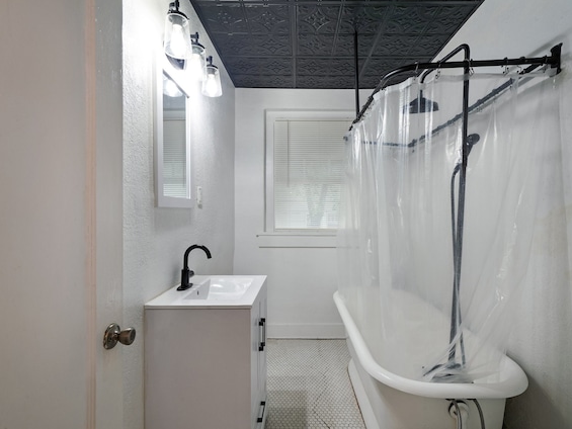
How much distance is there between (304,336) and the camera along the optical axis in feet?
8.25

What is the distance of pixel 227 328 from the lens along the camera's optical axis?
1.05 m

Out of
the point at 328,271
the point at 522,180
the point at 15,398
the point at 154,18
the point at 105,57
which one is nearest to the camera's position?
the point at 15,398

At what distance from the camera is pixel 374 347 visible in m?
1.26

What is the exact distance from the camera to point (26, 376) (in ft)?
1.40

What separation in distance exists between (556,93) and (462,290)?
0.89 meters

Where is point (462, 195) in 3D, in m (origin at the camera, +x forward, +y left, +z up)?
(1.01, -0.73, 0.08)

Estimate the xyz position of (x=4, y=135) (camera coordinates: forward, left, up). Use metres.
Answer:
(0.41, 0.42, 0.12)

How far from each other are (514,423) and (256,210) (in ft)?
7.33

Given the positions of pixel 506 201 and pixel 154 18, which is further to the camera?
pixel 154 18

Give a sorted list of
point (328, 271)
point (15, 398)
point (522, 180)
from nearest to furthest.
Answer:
1. point (15, 398)
2. point (522, 180)
3. point (328, 271)

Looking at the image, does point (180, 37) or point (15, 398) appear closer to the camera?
point (15, 398)

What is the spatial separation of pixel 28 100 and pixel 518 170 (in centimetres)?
148

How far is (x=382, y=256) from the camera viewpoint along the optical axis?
1159mm

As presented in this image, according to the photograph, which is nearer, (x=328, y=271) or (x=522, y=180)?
(x=522, y=180)

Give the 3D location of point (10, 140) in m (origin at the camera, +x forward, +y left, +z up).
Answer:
(0.42, 0.42, 0.11)

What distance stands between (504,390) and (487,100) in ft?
3.85

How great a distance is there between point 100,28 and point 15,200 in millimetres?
437

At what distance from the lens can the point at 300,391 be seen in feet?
5.82

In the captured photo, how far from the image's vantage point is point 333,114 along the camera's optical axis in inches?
100

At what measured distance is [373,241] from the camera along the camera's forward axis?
1.32 metres

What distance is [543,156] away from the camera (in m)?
1.00

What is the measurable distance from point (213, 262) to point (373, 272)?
115 centimetres
